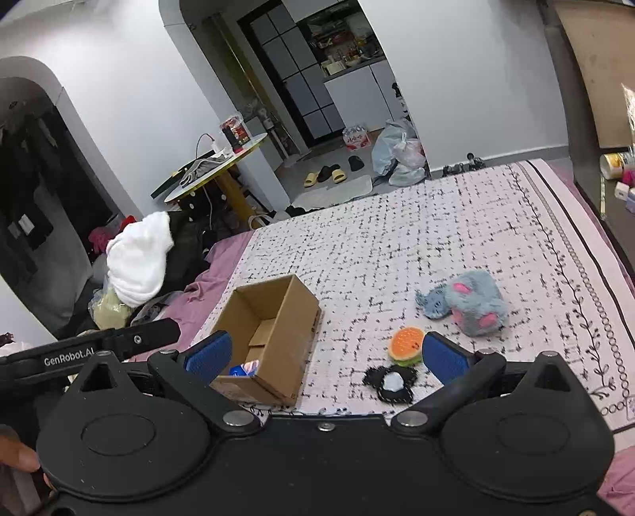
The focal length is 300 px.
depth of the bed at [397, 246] About 2.0 feet.
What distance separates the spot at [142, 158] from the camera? That's 5.3 feet.
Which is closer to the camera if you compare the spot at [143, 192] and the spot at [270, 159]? The closer one is the spot at [143, 192].
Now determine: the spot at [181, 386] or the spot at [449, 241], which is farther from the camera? The more distant is the spot at [449, 241].
